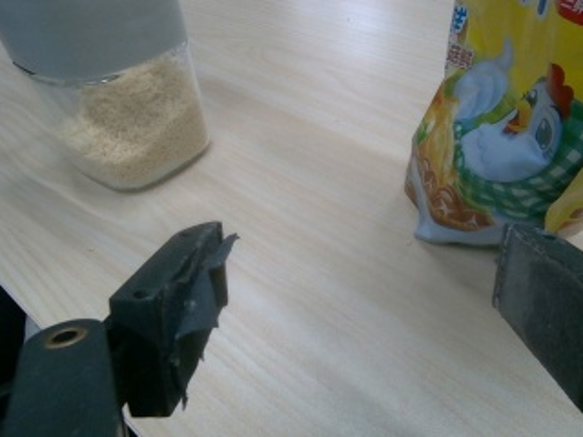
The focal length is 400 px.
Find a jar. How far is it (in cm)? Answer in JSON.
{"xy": [101, 51], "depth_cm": 16.7}
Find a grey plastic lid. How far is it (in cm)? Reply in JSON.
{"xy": [73, 40], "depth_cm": 16.0}
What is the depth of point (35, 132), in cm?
27.8
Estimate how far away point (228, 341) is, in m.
0.163
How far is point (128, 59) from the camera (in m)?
0.177
